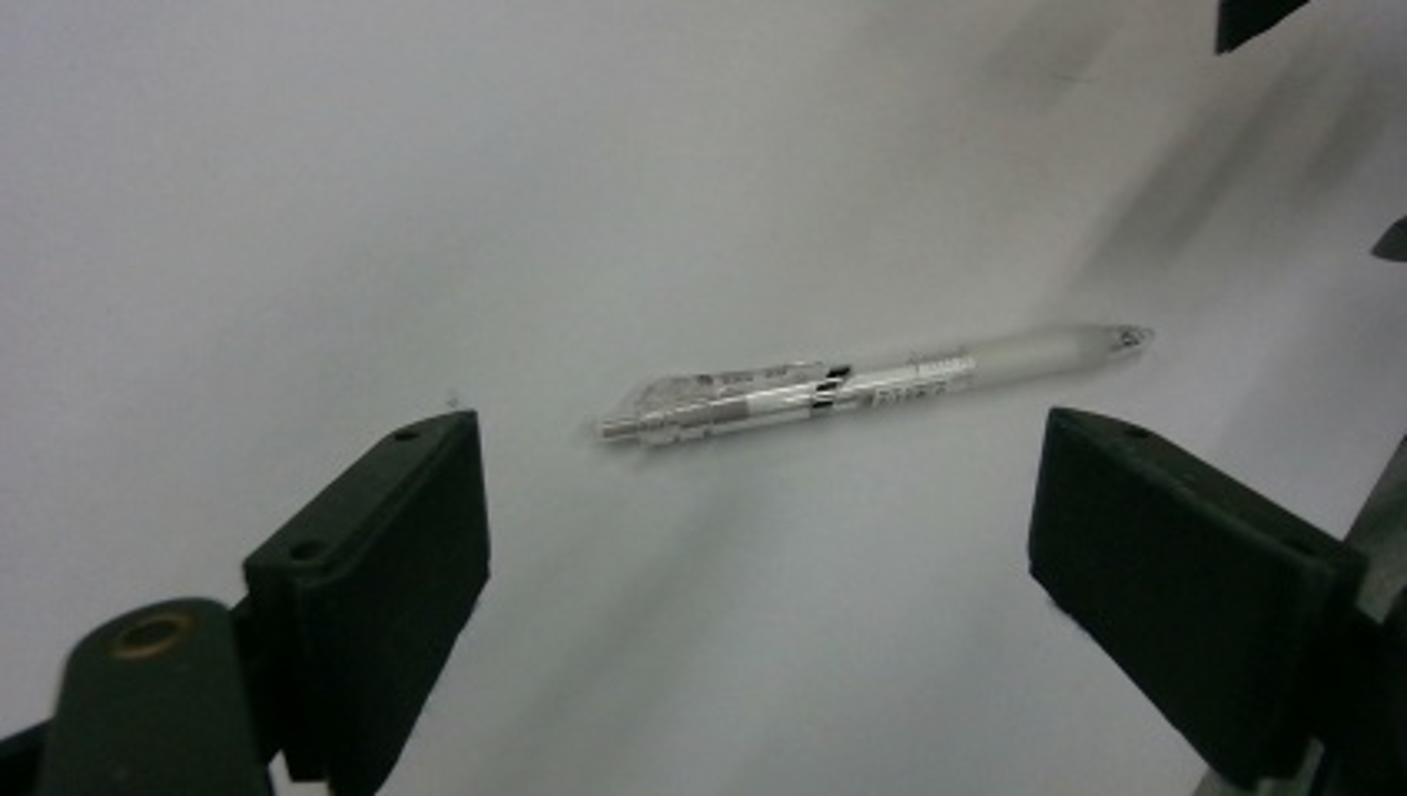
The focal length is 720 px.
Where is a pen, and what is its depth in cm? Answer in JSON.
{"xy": [685, 406], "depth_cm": 17.7}
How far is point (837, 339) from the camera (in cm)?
19.3
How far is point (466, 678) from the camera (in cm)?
16.1
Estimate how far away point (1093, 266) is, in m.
0.204
